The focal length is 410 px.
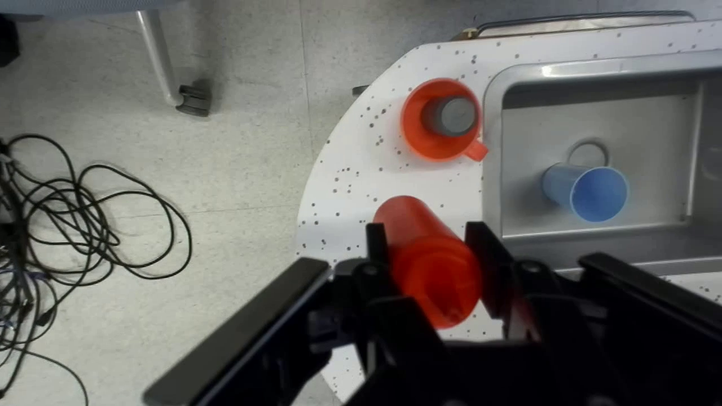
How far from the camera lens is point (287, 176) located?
2.940 ft

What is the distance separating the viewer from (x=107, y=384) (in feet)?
3.204

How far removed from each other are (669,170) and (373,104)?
12.16 inches

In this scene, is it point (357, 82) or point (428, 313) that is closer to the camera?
point (428, 313)

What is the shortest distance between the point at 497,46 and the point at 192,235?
0.788 meters

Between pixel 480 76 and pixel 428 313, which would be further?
pixel 480 76

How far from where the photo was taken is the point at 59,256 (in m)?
0.916

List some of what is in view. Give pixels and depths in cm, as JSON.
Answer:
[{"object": "cup", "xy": [416, 133], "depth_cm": 29.3}]

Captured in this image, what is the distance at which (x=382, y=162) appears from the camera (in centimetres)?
33.5

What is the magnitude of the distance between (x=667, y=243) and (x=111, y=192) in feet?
3.175

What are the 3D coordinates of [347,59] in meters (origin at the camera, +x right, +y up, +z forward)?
(-0.026, 0.295, 0.850)

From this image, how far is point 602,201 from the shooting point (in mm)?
354

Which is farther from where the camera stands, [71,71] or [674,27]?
[71,71]

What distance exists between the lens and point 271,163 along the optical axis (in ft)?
2.918

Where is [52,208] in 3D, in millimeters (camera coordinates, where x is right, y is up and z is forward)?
(-664, -12, 894)

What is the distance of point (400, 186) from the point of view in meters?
0.340

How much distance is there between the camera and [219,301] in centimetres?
94.5

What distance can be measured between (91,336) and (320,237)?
2.911 feet
